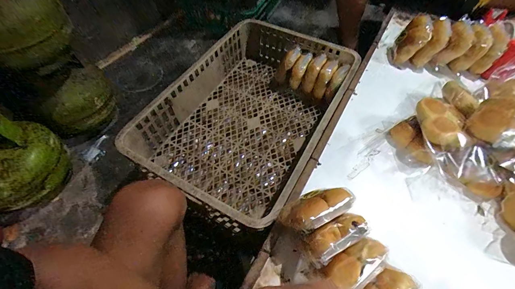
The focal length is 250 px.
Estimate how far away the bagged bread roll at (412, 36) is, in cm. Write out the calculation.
Opposite edges: (430, 17), (392, 63)
Actual size ≈ 16.3 cm
Size in pixels = sqrt((430 - 392)^2 + (63 - 17)^2) = 60 px
Distance from the camera = focal length * actual size / size in pixels = 250 * 16.3 / 60 = 67.9 cm
